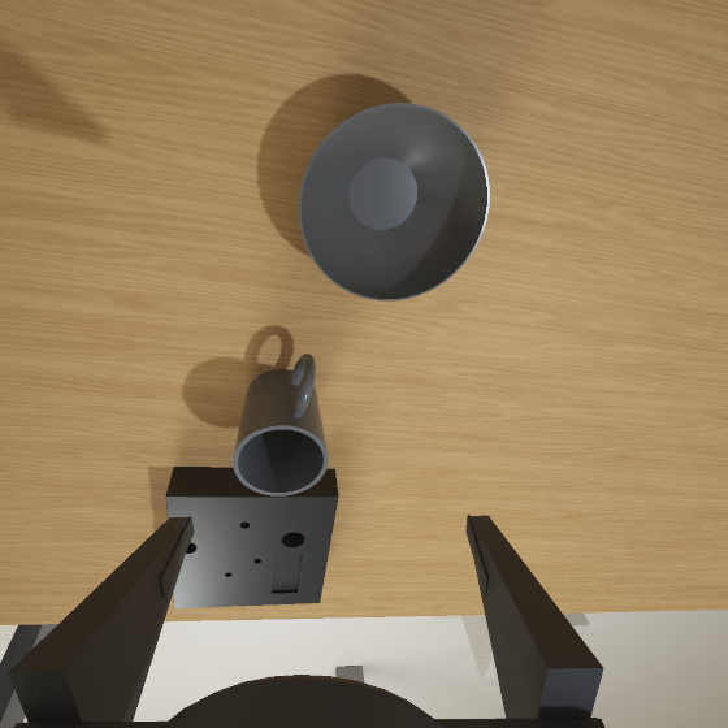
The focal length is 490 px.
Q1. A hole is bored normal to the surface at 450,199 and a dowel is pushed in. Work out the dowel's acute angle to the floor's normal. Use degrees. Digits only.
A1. 46

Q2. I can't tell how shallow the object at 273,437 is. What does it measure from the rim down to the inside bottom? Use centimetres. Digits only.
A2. 8.4

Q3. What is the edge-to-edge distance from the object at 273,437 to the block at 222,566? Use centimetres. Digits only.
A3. 5.4

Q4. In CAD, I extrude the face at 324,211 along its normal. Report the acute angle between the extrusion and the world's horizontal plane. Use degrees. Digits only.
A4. 45

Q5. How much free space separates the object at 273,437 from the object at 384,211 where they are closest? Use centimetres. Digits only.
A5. 6.8

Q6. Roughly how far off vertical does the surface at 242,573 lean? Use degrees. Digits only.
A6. 90

